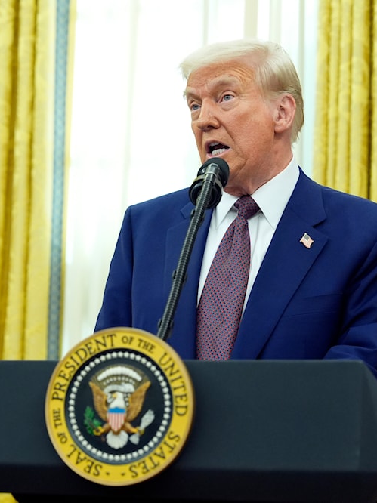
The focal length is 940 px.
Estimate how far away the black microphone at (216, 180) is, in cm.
150.2
